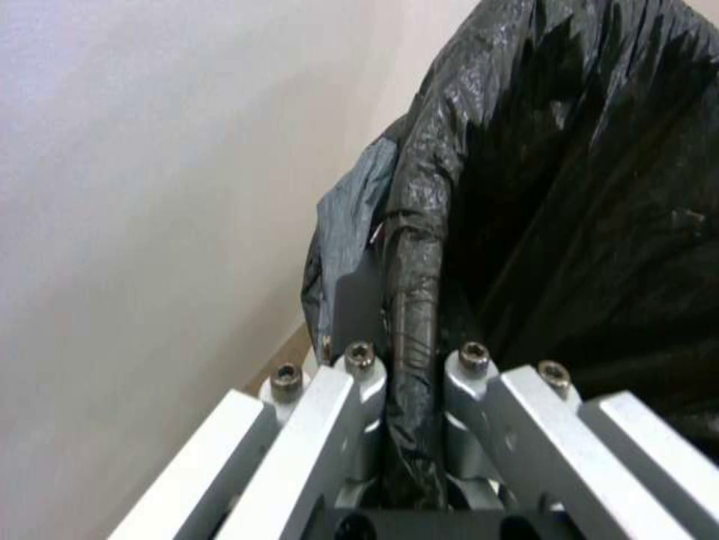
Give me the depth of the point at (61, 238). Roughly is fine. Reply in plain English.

Its depth is about 27 cm.

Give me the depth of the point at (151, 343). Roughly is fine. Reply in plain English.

Its depth is about 37 cm.

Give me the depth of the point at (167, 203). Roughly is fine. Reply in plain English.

Its depth is about 32 cm.

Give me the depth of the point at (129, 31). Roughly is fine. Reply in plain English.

Its depth is about 25 cm.

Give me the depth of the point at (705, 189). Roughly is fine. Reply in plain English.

Its depth is about 17 cm.

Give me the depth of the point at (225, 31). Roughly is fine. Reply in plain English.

Its depth is about 29 cm.

